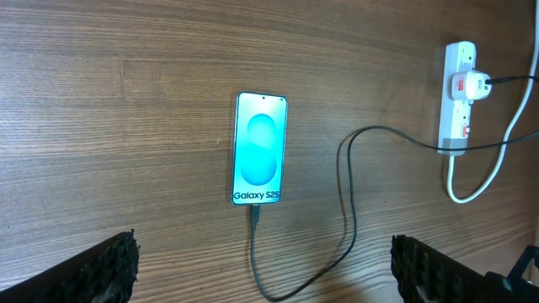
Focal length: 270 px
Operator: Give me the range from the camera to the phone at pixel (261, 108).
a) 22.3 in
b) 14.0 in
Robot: b)
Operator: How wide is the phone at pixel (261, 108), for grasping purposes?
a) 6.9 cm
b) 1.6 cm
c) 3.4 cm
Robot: a)
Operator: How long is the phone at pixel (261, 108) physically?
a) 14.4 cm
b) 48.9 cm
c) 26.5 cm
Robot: a)
